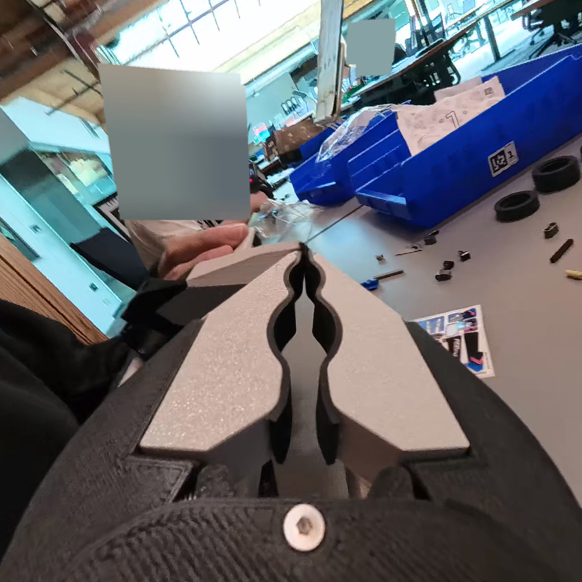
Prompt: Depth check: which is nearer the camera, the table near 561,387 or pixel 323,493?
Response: The table near 561,387 sits closer.

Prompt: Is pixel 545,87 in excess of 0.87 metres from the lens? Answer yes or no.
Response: no

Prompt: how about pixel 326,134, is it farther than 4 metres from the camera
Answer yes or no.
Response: no

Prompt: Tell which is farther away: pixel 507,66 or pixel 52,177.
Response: Pixel 52,177 is further.

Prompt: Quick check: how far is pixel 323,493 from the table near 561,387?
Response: About 0.17 metres.

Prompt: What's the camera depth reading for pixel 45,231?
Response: Around 4.83 metres.

